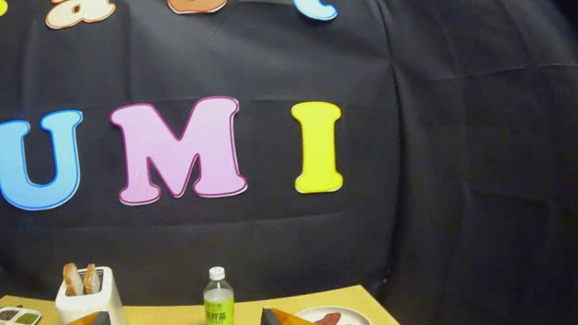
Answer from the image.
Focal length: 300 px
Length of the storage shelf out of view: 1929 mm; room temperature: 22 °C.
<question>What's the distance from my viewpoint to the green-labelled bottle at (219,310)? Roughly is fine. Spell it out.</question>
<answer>forty-nine centimetres</answer>
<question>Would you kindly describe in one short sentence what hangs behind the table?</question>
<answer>A black cloth backdrop with large colourful letters hangs behind the table.</answer>
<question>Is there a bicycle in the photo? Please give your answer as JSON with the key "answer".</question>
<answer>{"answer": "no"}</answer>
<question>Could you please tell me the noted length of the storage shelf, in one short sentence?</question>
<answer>The storage shelf is noted as 1929 mm long.</answer>
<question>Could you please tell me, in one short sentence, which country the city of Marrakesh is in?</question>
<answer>Marrakesh is in Morocco.</answer>
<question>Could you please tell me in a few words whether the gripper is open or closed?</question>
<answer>It looks open.</answer>
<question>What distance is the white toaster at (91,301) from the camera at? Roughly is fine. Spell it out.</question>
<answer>forty centimetres</answer>
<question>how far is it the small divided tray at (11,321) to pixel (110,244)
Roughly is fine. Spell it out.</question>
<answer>thirty-eight centimetres</answer>
